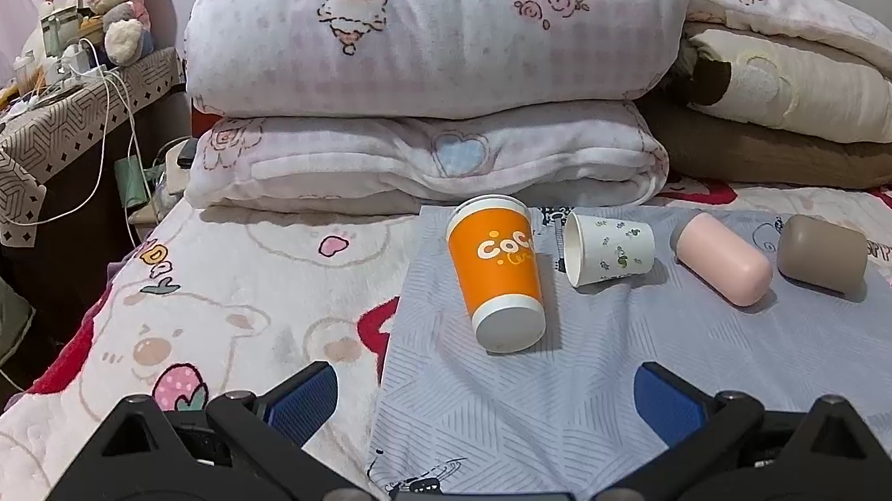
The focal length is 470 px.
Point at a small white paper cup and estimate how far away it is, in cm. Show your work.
Position in the image: (608, 257)
Edges: (609, 218), (609, 280)
Apparent span = 280 - 218 = 62 px
True span ≈ 6.0 cm
Depth = focal length × true span / apparent span = 470 × 6.0 / 62 = 45.5 cm
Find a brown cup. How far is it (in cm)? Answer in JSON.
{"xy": [820, 257], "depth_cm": 41.6}
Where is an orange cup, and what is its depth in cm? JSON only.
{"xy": [499, 271], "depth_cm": 38.2}
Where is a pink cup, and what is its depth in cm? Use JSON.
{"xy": [721, 260], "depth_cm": 42.4}
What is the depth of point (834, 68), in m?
0.570
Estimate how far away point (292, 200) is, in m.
0.565
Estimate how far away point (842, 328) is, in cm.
39.1
